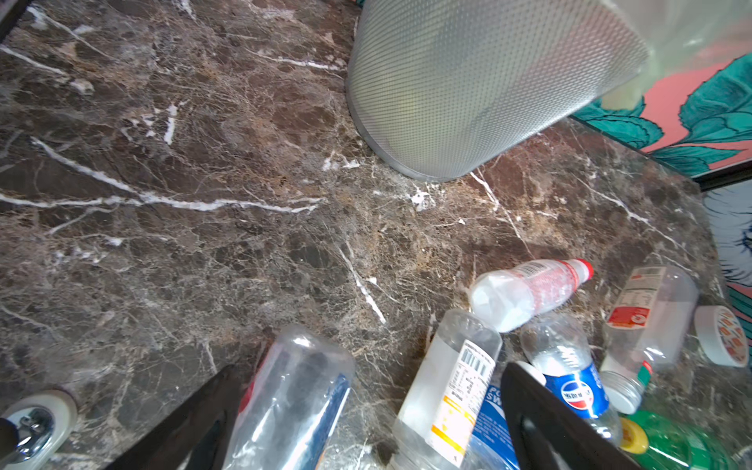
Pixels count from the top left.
Question: Would swinging the camera right bring the blue-labelled bottle at (552, 337) closer to the middle of the image?
Answer: yes

Question: Cropping slivers off the image's upper edge, which object is lost sooner, the green bottle at (664, 444) or the blue-labelled bottle at (552, 337)?
Answer: the blue-labelled bottle

Question: If you covered the half of the photo that doesn't show the green bottle at (664, 444), which half would stay visible, right or left?
Answer: right

Question: Assuming grippers parked at each side edge of the image and the closer one picks things up, will the right gripper pick up the blue-labelled bottle at (552, 337)?
Answer: yes

